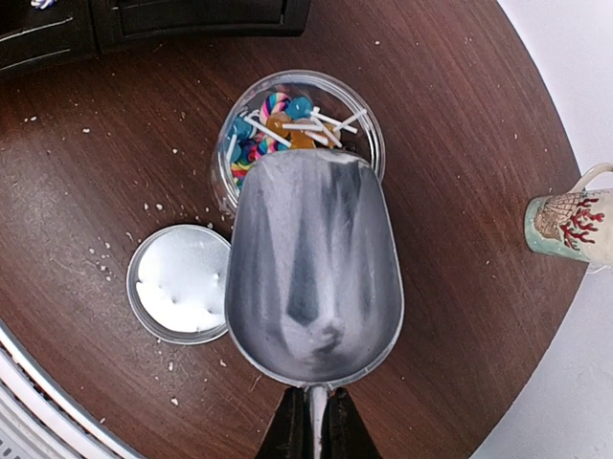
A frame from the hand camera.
**Question:** If a plan requires the patterned mug to be left of the gripper in the camera view, is that requirement met?
**Answer:** no

**Question:** Which thirds line would the patterned mug have to cross the centre of the frame to reach: left or right?
**Answer:** left

